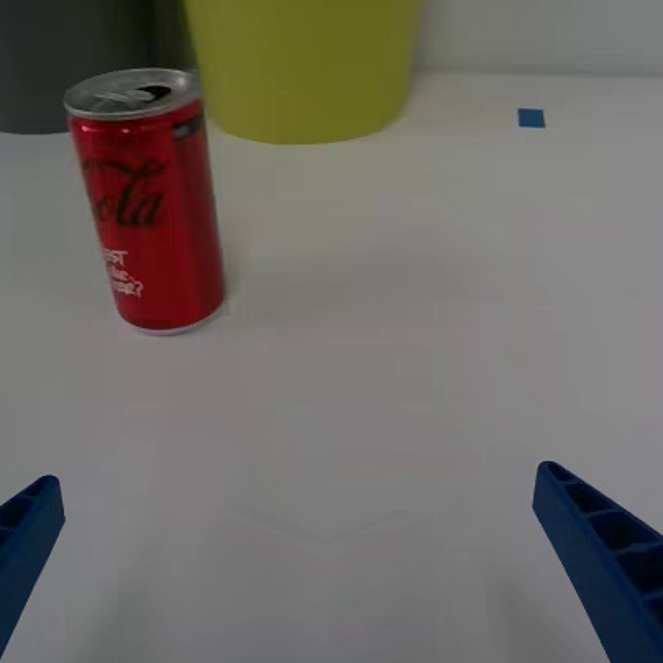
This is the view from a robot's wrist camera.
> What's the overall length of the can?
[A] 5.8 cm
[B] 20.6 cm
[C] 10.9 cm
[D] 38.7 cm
[C]
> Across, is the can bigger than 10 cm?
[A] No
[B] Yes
[A]
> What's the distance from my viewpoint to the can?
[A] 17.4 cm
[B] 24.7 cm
[B]
